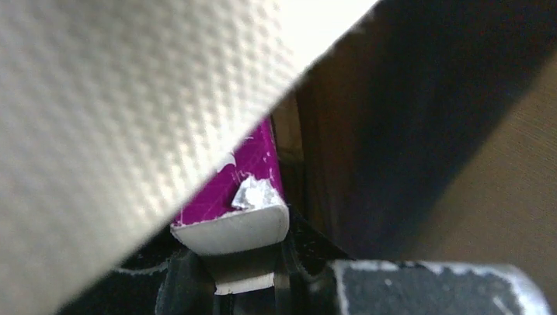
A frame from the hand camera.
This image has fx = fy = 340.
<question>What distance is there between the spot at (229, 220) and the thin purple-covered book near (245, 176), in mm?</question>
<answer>11mm.</answer>
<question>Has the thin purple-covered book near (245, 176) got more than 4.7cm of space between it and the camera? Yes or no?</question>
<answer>Yes.</answer>
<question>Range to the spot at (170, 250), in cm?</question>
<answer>7.7cm.</answer>
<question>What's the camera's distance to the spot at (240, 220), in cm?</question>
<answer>7.8cm.</answer>
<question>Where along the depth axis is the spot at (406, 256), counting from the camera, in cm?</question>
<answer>16.2cm.</answer>
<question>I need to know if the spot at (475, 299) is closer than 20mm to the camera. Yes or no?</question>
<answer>No.</answer>
